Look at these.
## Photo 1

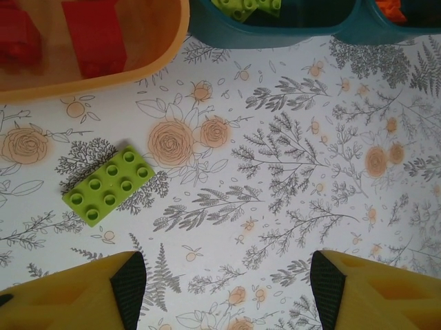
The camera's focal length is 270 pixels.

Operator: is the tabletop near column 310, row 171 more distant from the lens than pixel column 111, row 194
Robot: Yes
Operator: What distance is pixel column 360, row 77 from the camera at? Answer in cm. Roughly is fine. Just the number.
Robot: 32
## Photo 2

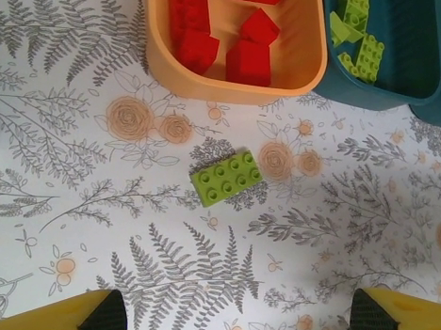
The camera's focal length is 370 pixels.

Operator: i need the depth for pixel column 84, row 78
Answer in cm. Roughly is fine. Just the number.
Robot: 31
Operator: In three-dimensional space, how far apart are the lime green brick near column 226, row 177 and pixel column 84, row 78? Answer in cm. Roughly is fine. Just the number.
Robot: 15
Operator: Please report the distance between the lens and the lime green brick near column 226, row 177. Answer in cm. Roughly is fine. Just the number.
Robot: 33
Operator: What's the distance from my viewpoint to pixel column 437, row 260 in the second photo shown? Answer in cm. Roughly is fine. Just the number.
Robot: 44
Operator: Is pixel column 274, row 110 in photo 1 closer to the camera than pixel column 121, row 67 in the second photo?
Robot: Yes
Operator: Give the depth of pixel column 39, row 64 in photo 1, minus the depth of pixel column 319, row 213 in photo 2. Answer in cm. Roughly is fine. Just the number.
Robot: -19
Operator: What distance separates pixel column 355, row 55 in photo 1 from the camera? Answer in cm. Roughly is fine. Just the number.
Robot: 32
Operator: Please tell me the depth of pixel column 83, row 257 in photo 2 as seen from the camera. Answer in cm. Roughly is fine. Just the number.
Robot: 28
